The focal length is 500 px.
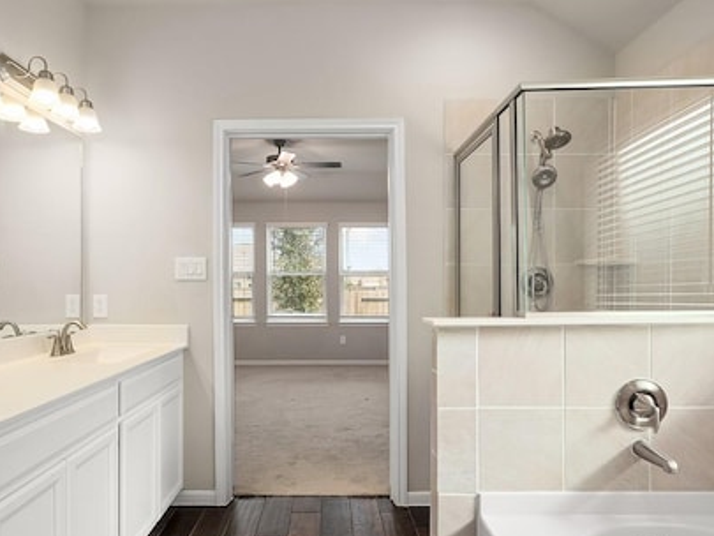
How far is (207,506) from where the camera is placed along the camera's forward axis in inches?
99.3

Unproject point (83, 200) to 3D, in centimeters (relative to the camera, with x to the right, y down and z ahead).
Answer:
(-144, -35, 259)

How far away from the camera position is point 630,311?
1731 millimetres

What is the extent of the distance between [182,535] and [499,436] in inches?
61.6

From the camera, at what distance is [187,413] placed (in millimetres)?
2580

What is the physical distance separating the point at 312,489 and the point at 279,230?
4811 millimetres

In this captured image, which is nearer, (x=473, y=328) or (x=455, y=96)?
(x=473, y=328)

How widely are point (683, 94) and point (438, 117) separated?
1129 mm

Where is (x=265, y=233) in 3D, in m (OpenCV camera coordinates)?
(-1.32, -0.48, 7.10)

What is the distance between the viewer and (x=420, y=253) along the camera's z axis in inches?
105

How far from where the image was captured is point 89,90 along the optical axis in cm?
264

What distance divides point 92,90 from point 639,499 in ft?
9.95

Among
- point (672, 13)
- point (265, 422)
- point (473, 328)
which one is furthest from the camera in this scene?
point (265, 422)

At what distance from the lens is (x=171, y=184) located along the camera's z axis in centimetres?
263

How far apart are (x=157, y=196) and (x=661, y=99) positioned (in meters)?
2.27

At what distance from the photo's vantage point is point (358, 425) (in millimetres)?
4095

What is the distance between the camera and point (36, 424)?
4.25ft

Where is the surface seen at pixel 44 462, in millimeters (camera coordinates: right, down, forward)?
(-874, 545, 1338)

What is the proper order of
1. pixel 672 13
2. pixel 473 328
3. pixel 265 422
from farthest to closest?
1. pixel 265 422
2. pixel 672 13
3. pixel 473 328

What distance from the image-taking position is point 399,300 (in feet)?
8.63

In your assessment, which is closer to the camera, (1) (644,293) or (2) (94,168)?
(1) (644,293)

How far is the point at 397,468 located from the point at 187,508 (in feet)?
3.64
